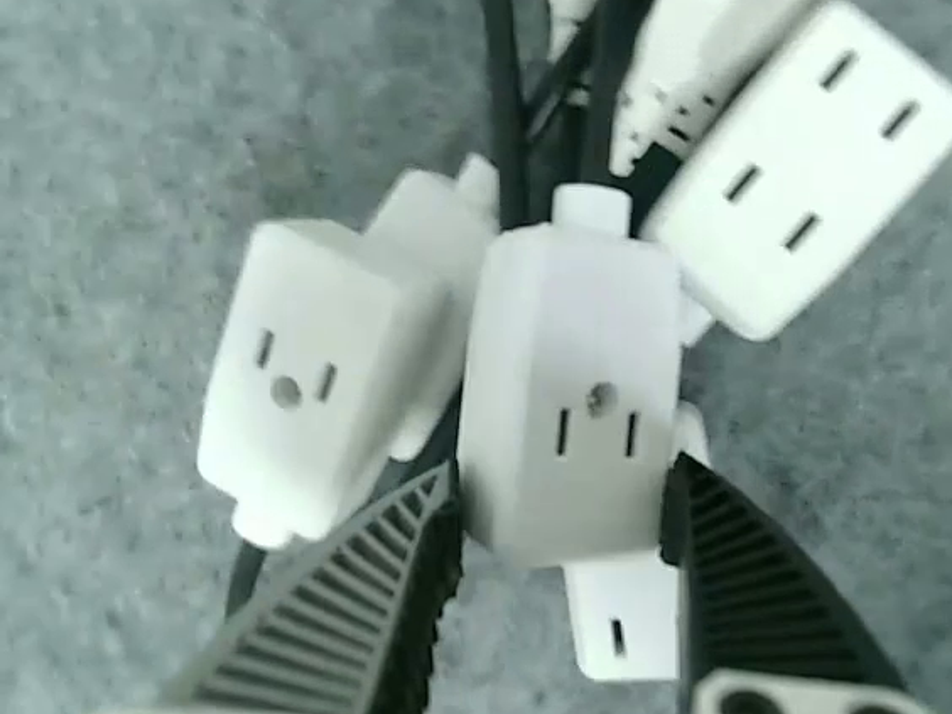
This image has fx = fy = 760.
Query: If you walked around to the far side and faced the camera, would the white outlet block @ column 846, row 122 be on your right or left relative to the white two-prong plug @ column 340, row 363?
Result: left
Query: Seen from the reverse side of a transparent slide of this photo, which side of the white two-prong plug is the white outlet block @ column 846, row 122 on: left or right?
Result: left
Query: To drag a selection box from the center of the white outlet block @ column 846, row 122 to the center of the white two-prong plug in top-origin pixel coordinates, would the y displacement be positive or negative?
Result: positive
